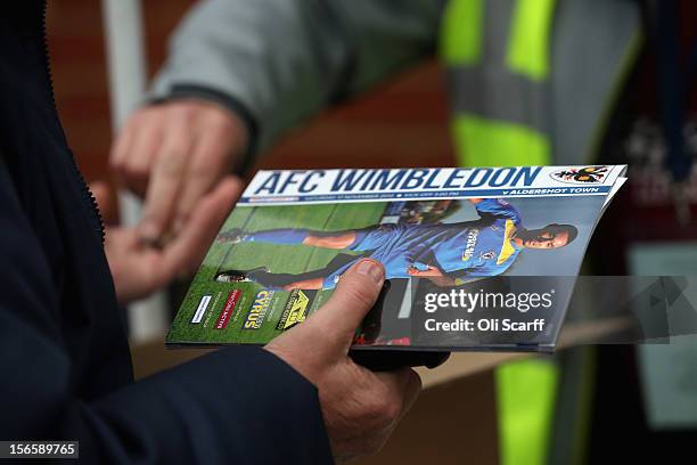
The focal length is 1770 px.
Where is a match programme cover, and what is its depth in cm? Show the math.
Position in the image: (423, 251)
Opposite edges: (197, 275), (590, 237)
Apparent span = √((590 - 197)² + (275 - 237)²) = 395 px
Physical span ≈ 17.5 cm
Distance = focal length · physical span / apparent span = 1770 · 17.5 / 395 = 78.4 cm
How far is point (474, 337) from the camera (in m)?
0.745
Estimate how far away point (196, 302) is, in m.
0.787
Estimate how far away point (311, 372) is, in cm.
75.7
